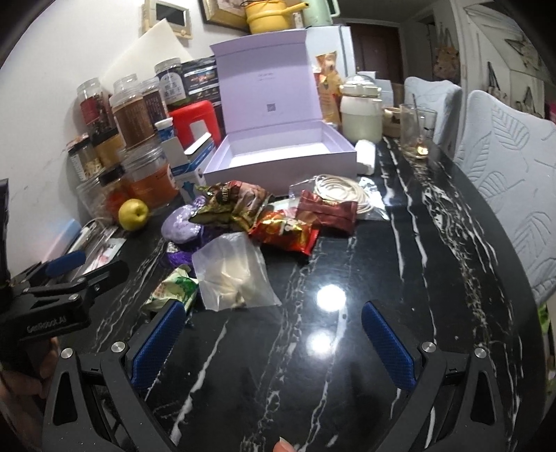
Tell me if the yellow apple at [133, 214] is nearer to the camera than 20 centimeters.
no

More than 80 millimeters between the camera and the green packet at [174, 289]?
yes

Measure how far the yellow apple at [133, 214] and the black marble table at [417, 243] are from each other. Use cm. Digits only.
39.2

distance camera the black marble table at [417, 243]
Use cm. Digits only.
20.1

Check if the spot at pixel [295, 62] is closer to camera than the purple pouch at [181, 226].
no

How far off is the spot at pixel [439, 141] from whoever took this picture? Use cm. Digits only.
44.1

